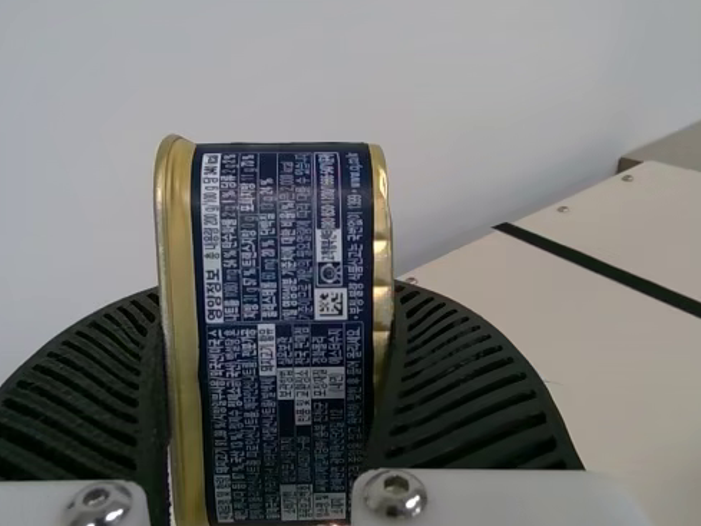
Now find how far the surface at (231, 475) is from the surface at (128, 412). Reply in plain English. From the surface at (128, 412) to the surface at (231, 475) it is 3.3 cm.
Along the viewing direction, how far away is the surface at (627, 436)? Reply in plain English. The surface at (627, 436) appears at a camera distance of 43.4 cm.
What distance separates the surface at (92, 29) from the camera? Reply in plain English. The distance from the camera to the surface at (92, 29) is 41.7 cm.
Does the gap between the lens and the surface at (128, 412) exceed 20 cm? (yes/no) No
